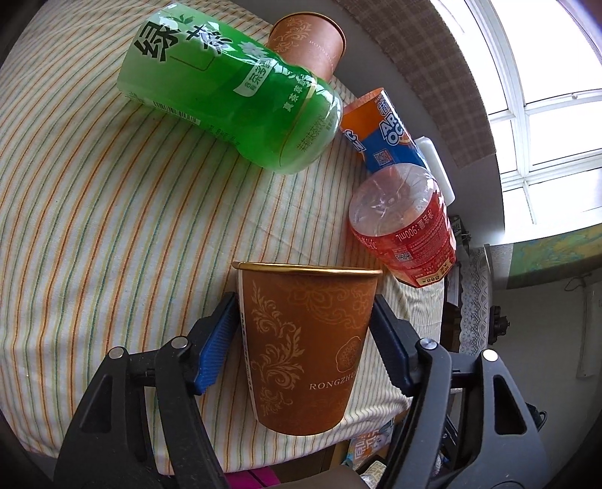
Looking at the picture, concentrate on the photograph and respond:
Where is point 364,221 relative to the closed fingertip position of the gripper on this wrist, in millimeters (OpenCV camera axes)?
(50, -48, 49)

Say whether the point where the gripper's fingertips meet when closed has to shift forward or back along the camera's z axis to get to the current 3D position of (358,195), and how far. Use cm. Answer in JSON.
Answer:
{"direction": "forward", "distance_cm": 7.1}

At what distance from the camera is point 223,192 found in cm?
12.8

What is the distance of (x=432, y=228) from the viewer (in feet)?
0.494

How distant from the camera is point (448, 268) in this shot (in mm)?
189

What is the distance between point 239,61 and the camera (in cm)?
7.8

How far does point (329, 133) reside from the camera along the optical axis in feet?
0.358

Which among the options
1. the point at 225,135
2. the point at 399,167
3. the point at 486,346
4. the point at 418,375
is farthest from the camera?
the point at 486,346

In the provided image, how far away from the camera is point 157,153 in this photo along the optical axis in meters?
0.102

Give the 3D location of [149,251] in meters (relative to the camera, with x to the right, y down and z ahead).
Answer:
(-0.073, 0.006, 0.095)

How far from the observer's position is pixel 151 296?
9.1 centimetres

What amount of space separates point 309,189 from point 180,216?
0.327 feet

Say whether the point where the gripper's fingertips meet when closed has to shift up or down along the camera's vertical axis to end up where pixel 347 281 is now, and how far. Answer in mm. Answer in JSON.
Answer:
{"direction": "up", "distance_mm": 19}

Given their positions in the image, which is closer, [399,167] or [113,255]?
[113,255]

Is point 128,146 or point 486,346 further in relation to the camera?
point 486,346

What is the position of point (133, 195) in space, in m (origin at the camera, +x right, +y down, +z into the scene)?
(-0.083, -0.021, 0.091)

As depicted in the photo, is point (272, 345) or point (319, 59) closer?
point (272, 345)

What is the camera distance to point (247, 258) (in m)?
0.132

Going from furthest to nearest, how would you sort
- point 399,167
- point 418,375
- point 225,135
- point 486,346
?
point 486,346 → point 399,167 → point 225,135 → point 418,375

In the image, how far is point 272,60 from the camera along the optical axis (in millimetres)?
87

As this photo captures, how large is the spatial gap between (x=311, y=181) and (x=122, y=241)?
5.50 inches

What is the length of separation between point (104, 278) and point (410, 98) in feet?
1.613

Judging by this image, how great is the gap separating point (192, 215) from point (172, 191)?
1.7 cm

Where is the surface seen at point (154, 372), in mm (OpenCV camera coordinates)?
(-54, 49, 61)

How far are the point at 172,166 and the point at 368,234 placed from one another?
0.458 feet

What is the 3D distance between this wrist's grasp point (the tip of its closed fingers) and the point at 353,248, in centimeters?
9.0

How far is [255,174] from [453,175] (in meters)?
0.594
